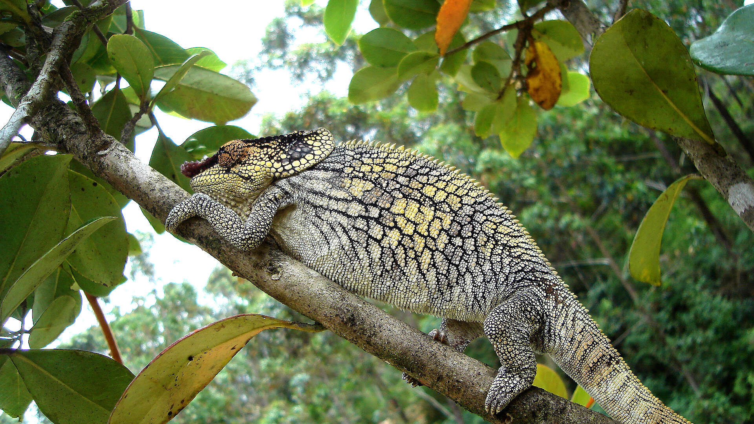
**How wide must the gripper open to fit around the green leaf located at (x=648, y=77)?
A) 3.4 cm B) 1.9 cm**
A) 3.4 cm

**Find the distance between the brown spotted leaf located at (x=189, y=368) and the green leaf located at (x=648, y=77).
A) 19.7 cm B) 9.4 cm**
A) 19.7 cm

